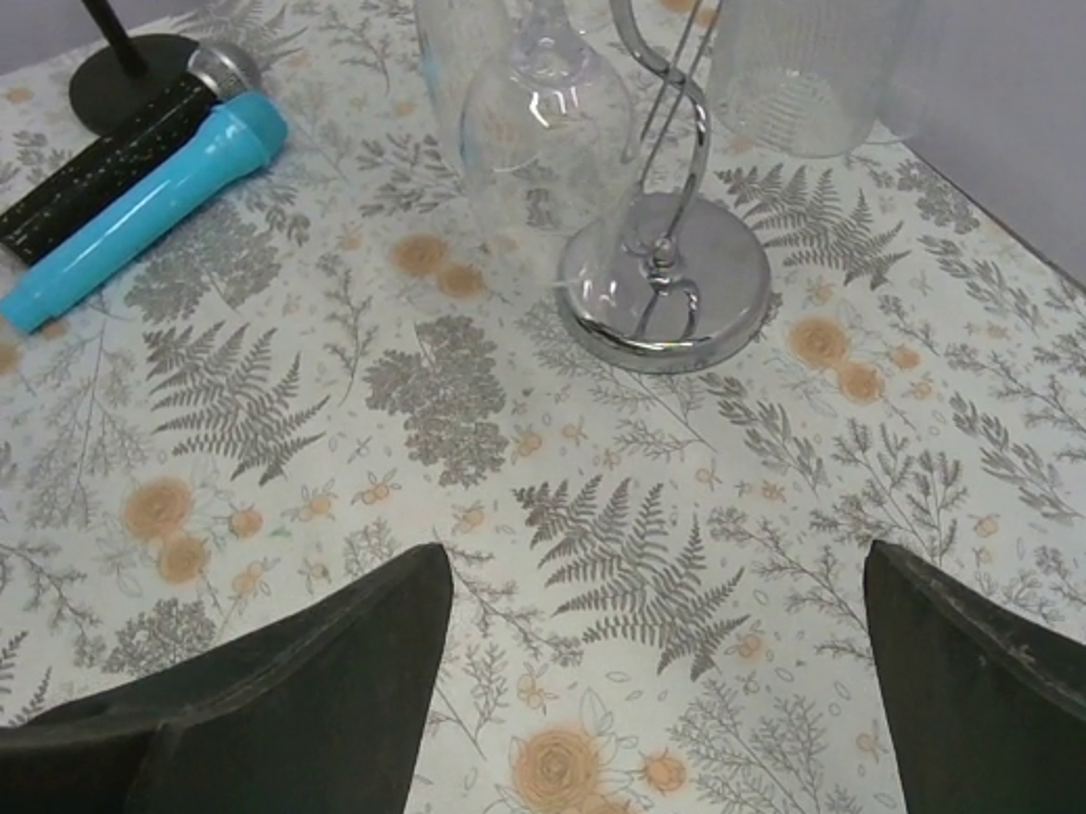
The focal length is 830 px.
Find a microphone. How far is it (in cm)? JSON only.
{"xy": [241, 132], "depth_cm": 59.0}
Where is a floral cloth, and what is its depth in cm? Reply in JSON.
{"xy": [321, 386], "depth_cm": 53.3}
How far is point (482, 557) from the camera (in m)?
0.48
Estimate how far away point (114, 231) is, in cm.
55.7
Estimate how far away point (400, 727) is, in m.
0.12
